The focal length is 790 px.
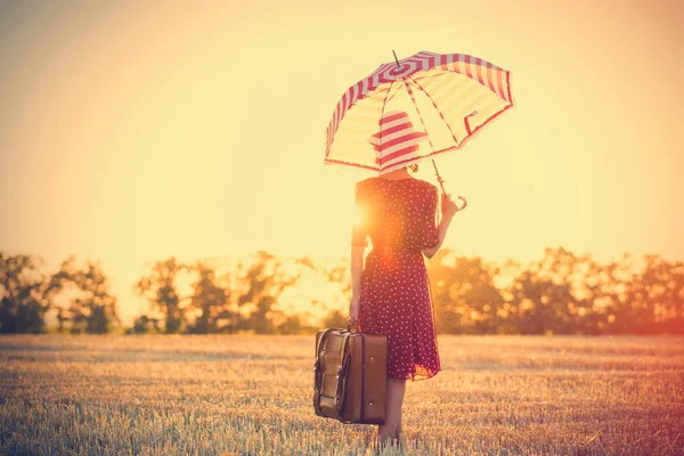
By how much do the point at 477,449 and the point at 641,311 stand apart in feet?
115

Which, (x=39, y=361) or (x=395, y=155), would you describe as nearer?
(x=395, y=155)

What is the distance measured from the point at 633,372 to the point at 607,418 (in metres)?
6.28

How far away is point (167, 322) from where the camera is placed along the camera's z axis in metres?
38.8

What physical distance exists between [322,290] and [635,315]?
624 inches

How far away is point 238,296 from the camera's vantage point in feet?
138

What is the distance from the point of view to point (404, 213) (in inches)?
235

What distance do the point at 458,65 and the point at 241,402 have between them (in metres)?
5.20

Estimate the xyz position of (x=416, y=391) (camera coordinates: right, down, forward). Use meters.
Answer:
(1.02, 2.24, 10.80)

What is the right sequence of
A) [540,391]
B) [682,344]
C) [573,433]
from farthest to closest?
[682,344] → [540,391] → [573,433]

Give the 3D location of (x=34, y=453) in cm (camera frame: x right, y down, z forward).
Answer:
(-256, 188, 657)

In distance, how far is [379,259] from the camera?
20.0 ft

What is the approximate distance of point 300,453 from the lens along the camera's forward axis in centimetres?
620

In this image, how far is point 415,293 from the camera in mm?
6047

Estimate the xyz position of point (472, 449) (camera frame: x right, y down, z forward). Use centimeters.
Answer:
(110, 186, 663)

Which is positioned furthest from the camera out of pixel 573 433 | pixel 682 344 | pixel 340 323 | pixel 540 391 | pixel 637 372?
pixel 340 323

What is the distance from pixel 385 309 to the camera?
239 inches

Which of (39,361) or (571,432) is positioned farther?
(39,361)

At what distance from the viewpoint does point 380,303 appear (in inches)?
239

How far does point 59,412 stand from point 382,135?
4963mm

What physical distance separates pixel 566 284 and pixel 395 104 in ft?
117

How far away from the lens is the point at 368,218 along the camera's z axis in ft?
20.0
